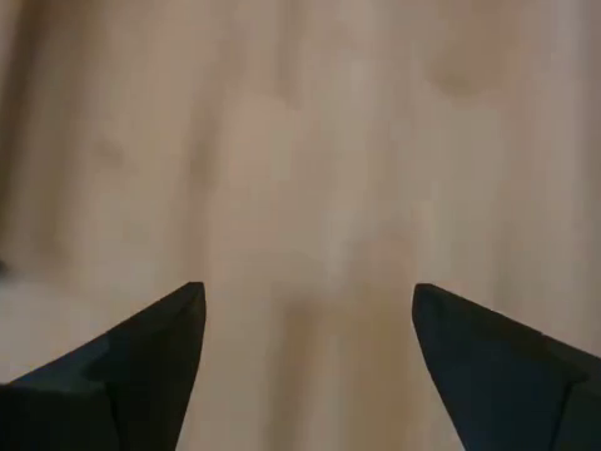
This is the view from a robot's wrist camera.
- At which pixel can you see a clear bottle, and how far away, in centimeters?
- clear bottle not found
- Give a pixel on the desk, and its distance along the optical axis in centimeters.
- (x=372, y=125), 31.8 cm
- How much distance separates the camera from the surface at (x=448, y=197)?
- approximately 30.8 cm
